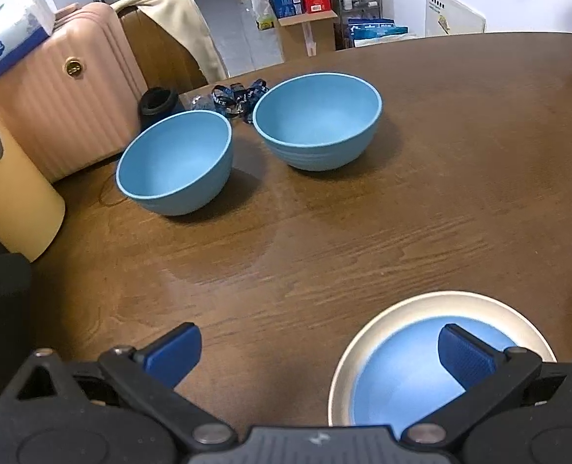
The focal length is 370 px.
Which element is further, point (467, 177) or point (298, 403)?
point (467, 177)

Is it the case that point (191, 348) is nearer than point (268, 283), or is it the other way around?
point (191, 348)

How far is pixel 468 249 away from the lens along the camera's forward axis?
349 mm

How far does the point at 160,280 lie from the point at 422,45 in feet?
2.033

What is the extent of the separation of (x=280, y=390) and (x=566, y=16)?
3.587 ft

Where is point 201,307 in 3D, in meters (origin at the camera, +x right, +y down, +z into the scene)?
(-0.090, 0.078, 0.371)

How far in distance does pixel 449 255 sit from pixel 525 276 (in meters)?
0.086

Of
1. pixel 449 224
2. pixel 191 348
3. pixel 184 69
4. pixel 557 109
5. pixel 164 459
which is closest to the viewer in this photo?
pixel 164 459

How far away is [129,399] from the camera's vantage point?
0.230 feet

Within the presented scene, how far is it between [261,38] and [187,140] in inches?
94.23

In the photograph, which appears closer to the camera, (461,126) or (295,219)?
(295,219)

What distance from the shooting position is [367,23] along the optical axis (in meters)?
1.776

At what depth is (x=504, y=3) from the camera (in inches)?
33.77

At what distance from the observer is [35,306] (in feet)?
1.373

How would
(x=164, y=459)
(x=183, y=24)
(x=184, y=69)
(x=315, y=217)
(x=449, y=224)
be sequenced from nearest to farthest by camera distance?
(x=164, y=459)
(x=449, y=224)
(x=315, y=217)
(x=183, y=24)
(x=184, y=69)

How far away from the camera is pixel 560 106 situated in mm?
457

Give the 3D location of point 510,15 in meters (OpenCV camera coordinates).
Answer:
(0.701, -0.715, 0.862)

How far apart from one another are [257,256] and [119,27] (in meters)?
0.437

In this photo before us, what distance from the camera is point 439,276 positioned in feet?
1.111

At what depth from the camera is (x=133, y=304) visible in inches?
15.33

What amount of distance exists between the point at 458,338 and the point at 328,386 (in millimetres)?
217

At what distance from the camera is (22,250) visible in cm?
44.6

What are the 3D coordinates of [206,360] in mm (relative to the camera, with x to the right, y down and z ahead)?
(-79, 124, 336)
